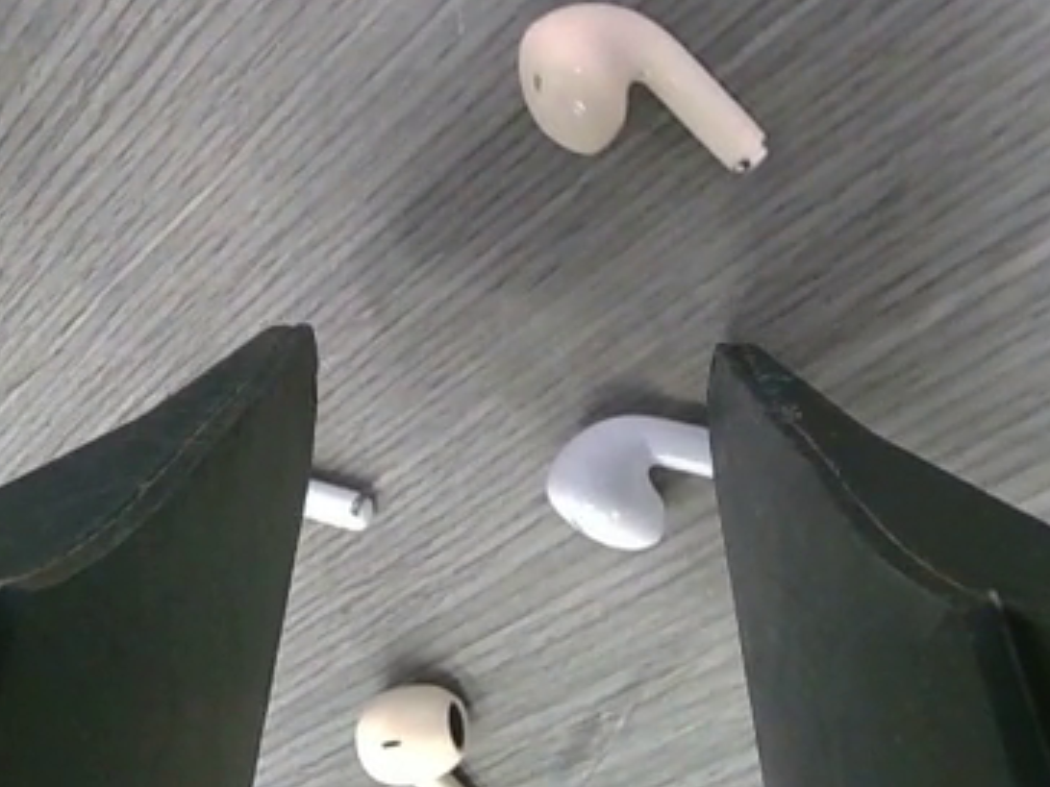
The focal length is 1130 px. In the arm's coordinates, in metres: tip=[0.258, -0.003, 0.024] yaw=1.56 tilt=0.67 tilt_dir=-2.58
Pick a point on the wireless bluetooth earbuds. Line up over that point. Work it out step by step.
Wireless bluetooth earbuds: at (618, 477)
Going straight down, the gripper lands at: (543, 339)
Gap right in the image ~ 0.014 m
Gap up in the image ~ -0.016 m
Image right, in the arm's axes = (cos(yaw), sin(yaw)) = (cos(1.56), sin(1.56)) = (0.011, 1.000)
Image up, in the arm's axes = (-sin(yaw), cos(yaw)) = (-1.000, 0.011)
Move = gap right * image right + gap up * image up = 0.014 * (0.011, 1.000) + (-0.016) * (-1.000, 0.011) = (0.016, 0.014) m
New position = tip + move = (0.258, -0.003) + (0.016, 0.014) = (0.274, 0.011) m
Distance to move = sqrt(0.016**2 + 0.014**2) = 0.021 m
Lined up already (within 0.02 m)? 0.021 >= 0.02, so no
